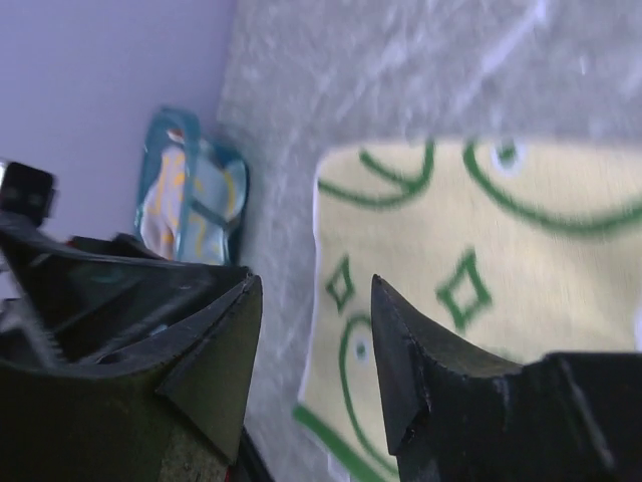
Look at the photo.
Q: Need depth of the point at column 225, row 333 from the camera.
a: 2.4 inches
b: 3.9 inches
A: b
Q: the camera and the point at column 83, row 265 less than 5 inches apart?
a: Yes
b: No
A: b
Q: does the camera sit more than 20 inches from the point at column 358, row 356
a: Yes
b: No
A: b
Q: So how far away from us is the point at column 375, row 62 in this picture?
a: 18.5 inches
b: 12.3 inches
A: b
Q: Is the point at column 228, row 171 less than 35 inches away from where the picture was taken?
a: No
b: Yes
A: b
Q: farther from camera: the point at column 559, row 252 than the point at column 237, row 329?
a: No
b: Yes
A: b
